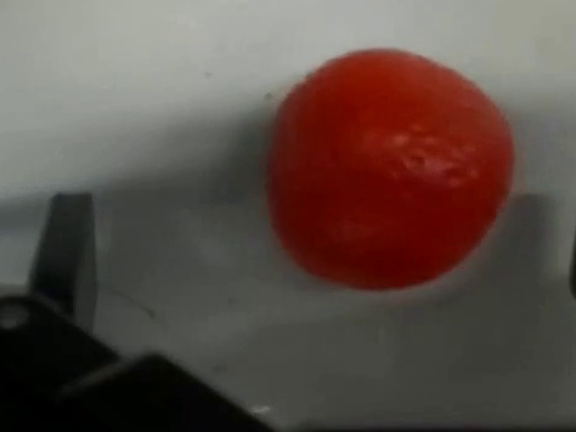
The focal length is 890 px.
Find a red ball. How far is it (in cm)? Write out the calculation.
Location: (389, 171)
Edge pixels: (267, 155), (512, 186)
Size in pixels = sqrt((512 - 267)^2 + (186 - 155)^2) = 247 px
Real size: about 4.5 cm
Depth = focal length * real size / size in pixels = 890 * 4.5 / 247 = 16.2 cm
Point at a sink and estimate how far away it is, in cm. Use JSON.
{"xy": [94, 12], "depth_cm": 17.9}
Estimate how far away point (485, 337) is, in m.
0.182
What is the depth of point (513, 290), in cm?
18.0
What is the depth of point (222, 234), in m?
0.184
